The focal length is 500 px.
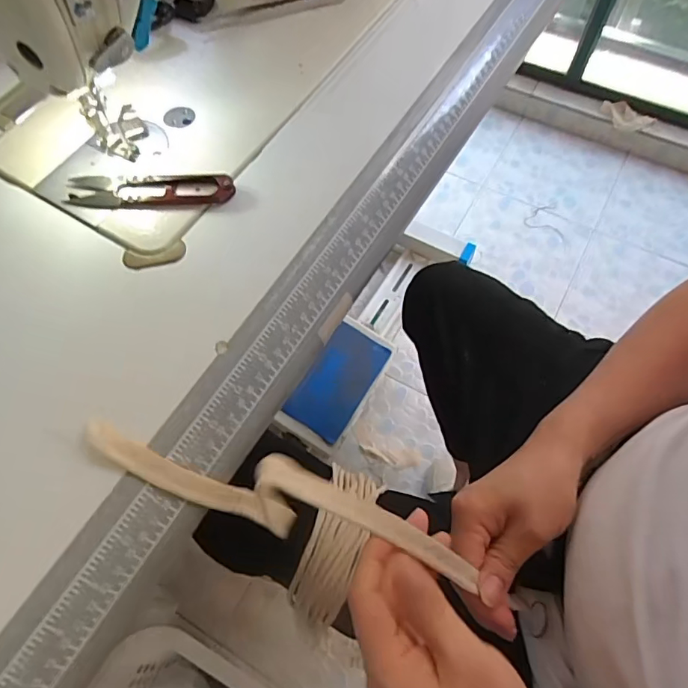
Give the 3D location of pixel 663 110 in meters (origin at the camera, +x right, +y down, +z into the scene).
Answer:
(0.846, -0.619, 1.319)

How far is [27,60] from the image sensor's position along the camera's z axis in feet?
0.920

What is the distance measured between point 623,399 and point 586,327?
843 millimetres

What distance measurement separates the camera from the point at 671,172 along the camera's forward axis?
133.7cm

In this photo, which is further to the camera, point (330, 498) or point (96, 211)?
point (96, 211)

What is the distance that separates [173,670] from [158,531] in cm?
60.8

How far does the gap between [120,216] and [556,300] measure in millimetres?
1060

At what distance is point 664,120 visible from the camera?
4.376 ft

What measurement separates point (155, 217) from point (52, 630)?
253 mm

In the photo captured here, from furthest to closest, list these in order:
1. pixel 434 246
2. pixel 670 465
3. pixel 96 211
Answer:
pixel 434 246 > pixel 96 211 > pixel 670 465

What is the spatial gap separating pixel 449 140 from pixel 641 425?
0.875 feet

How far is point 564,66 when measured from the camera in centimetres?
137.2

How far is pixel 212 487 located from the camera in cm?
29.3

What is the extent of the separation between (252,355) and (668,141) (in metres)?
1.490

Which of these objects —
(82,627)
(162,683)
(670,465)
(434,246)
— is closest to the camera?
(82,627)

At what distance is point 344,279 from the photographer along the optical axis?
348 mm

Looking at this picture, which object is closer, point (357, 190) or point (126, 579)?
point (126, 579)

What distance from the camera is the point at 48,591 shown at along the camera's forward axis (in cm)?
25.5

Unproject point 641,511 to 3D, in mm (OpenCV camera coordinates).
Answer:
(174, 99, 292)

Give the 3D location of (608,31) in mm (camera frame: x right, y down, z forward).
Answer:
(684, -810, 1289)

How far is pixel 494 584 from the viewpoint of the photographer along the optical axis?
1.085 feet

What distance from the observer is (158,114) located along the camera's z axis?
1.300 ft

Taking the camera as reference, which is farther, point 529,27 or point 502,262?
point 502,262
